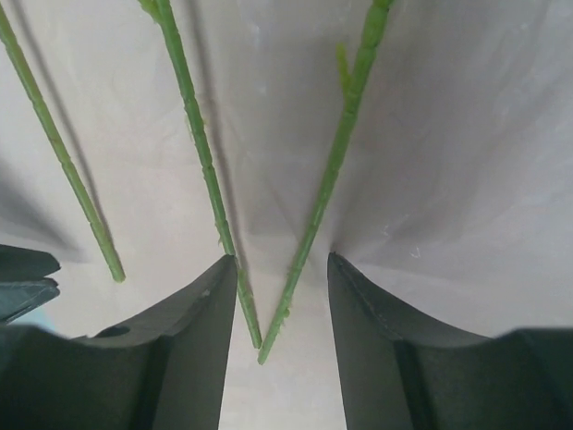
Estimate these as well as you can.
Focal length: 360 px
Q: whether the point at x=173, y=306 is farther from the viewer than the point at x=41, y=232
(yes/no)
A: no
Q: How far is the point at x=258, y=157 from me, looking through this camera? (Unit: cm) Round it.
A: approx. 16 cm
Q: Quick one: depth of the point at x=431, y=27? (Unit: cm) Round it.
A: approx. 11 cm
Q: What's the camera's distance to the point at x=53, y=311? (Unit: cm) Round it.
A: approx. 32 cm
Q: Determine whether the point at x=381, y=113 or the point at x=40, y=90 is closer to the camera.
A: the point at x=381, y=113
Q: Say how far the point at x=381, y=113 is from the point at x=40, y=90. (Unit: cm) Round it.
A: approx. 17 cm
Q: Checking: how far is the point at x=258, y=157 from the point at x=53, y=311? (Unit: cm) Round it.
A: approx. 27 cm
